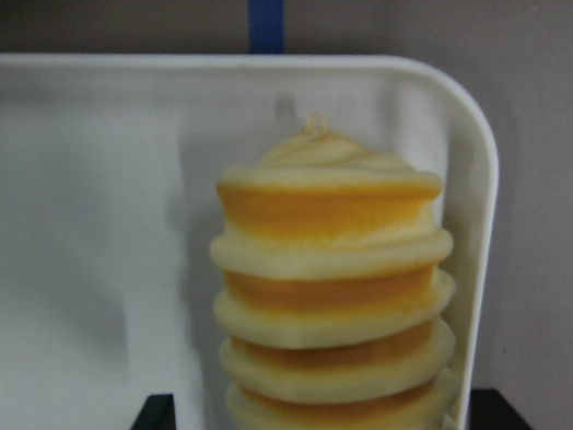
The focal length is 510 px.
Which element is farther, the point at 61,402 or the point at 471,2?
the point at 61,402

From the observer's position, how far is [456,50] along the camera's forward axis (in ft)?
0.476

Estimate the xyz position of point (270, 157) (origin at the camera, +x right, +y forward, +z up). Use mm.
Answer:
(-4, 134, 15)

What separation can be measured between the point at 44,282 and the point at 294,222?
0.094 m

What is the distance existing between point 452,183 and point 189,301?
90mm

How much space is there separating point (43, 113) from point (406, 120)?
106 millimetres

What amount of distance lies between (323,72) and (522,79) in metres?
0.058

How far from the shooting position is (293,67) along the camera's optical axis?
0.451 ft

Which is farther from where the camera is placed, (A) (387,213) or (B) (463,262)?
(B) (463,262)

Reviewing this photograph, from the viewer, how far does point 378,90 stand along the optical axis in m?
0.145

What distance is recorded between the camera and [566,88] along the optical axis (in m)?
0.148

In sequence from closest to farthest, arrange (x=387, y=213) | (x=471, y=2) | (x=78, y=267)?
(x=387, y=213), (x=471, y=2), (x=78, y=267)

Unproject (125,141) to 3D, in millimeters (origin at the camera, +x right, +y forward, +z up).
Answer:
(-48, 150, 22)

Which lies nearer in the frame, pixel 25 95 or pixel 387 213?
pixel 387 213

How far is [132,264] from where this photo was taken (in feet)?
0.530

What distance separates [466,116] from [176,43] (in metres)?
0.084

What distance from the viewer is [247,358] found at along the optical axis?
0.131 m

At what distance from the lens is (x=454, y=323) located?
0.530ft

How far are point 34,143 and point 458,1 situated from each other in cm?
12.8

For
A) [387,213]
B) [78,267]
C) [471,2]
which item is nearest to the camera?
[387,213]

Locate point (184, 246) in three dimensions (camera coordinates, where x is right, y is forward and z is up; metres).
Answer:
(-0.032, 0.160, -0.010)

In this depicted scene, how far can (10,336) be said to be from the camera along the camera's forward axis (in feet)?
0.554

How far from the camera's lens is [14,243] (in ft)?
0.523
